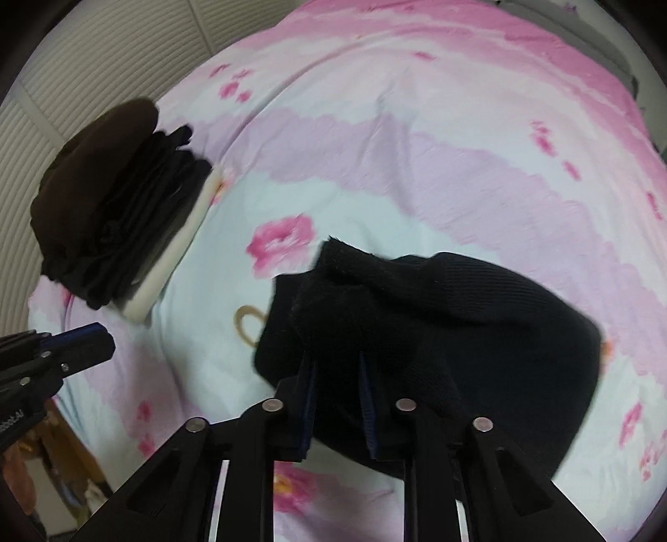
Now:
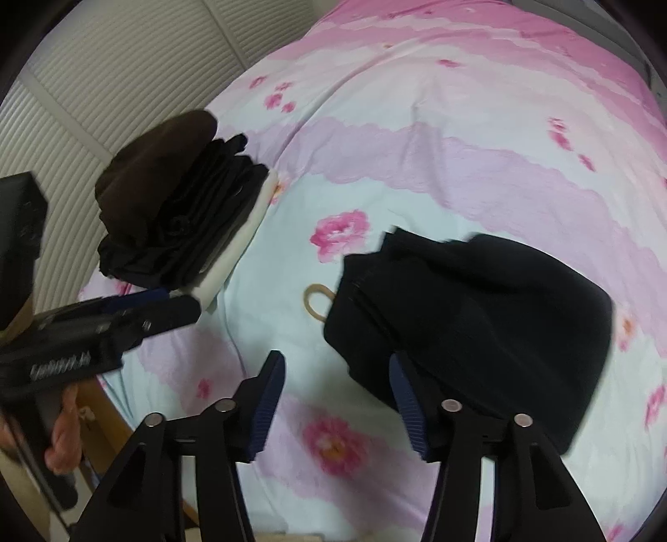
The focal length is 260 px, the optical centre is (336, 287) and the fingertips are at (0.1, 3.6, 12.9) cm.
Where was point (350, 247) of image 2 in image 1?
[290, 259]
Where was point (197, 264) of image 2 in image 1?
[129, 274]
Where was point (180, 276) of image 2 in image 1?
[111, 289]
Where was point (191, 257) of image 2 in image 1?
[123, 267]
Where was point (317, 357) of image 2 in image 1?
[251, 389]
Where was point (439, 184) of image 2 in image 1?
[401, 186]
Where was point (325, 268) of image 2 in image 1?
[259, 286]
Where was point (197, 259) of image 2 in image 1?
[129, 269]
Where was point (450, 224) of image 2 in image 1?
[412, 234]
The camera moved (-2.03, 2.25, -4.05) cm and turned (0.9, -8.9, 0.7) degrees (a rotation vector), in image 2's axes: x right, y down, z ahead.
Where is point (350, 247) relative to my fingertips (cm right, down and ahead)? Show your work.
In image 1: (290, 259)
Lens distortion: small
With the camera's turn undone = (290, 259) rotated by (-0.9, 8.9, -0.7) degrees = (331, 264)
Parallax in x = 331 − 350 = -19 px
Pixels from centre = 331 − 336 = -5 px
Depth = (focal length × move right − pixels from centre × move ahead) ÷ parallax = (260 × (-2.03) − (-5) × (-4.05)) ÷ (-19) = (-527.8 − 20.25) ÷ (-19) = -548.05 ÷ (-19) = 28.8 cm
Right of the camera ≈ 1.5 cm
Down from the camera ≈ -4.6 cm
From the fingertips = (right, down, depth) − fingertips = (1.5, -4.6, 28.8) − (0.1, 3.6, 12.9) = (1.4, -8.2, 15.9) cm
If I closed now, would that point be between the fingertips? no
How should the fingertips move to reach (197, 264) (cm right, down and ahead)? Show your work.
In image 1: (129, 274)
Lens distortion: too large to triangulate
Depth by eye ≈ 30.4 cm
Right of the camera ≈ -18.3 cm
Down from the camera ≈ -3.1 cm
From the fingertips = (right, down, depth) − fingertips = (-18.3, -3.1, 30.4) − (0.1, 3.6, 12.9) = (-18.4, -6.7, 17.5) cm
If I closed now, would that point be between the fingertips? no
